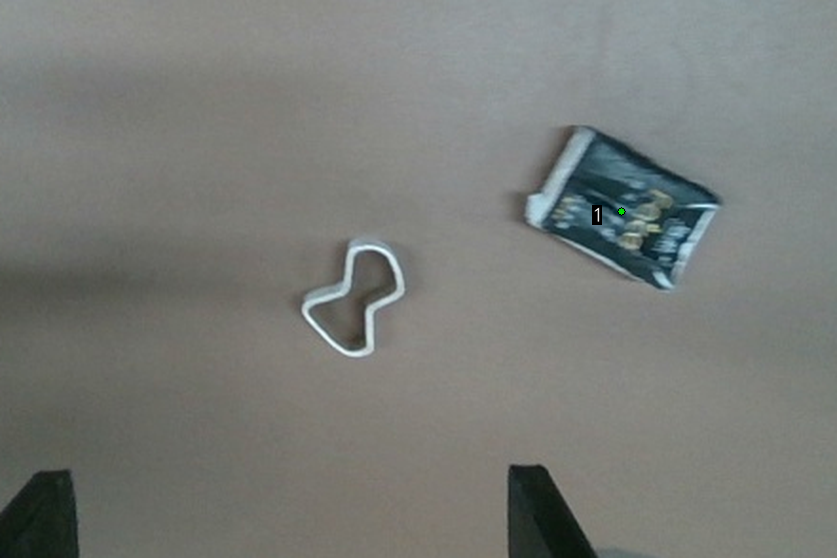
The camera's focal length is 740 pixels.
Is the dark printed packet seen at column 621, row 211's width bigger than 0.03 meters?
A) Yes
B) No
A
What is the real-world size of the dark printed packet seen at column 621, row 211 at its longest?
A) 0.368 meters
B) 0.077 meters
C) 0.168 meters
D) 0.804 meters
B
